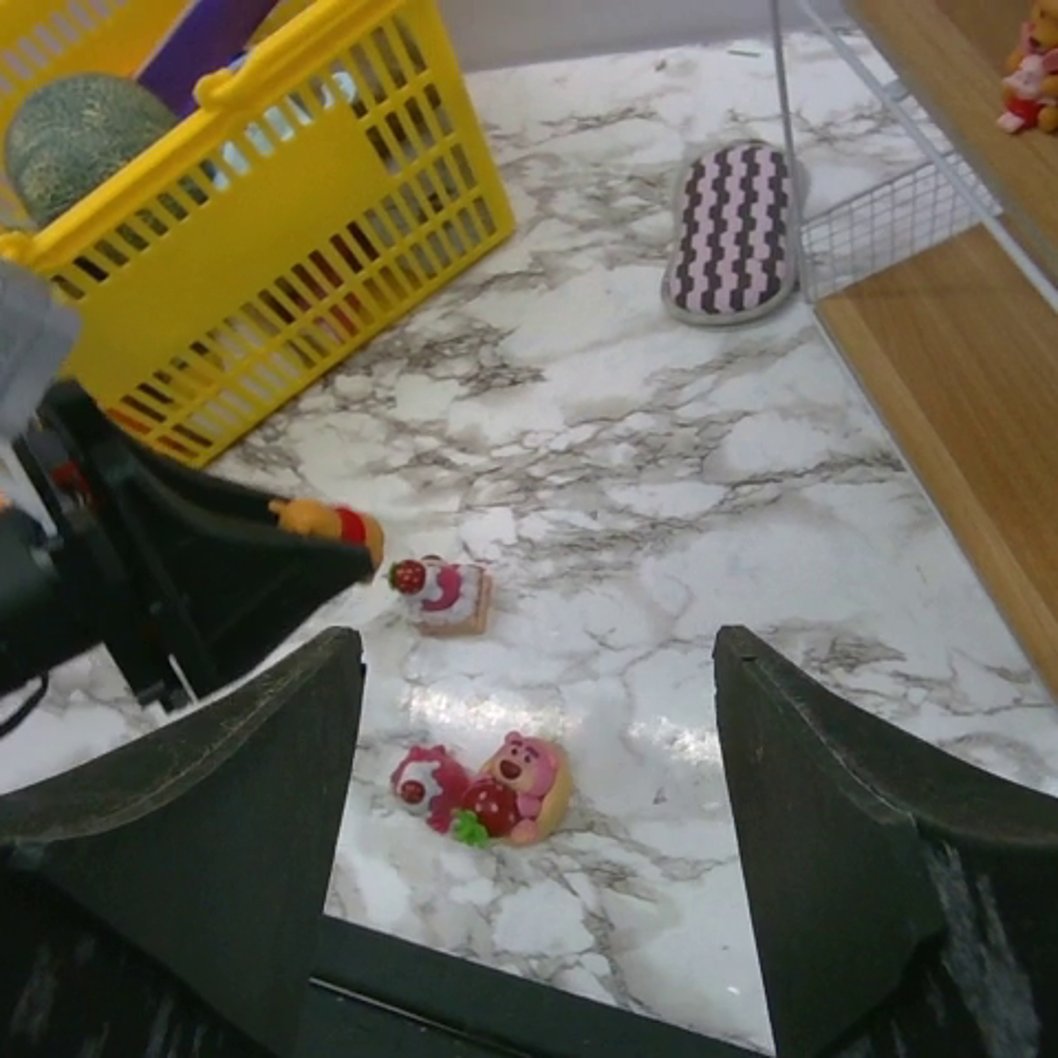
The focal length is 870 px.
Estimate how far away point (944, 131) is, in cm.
29.7
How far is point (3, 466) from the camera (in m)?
0.237
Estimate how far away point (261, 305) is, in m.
0.605
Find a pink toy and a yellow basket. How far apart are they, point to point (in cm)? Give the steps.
Pink toy: at (428, 781), depth ≈ 47.2 cm
Yellow basket: at (327, 188), depth ≈ 56.1 cm
Gap in the image plane ≈ 36.9 cm
Depth gap = 56.1 - 47.2 = 8.9 cm
Distance = √(gap in the image plane² + depth gap²) = √(36.9² + 8.9²) = 38.0 cm
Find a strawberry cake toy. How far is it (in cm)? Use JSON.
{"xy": [444, 594], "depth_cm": 53.0}
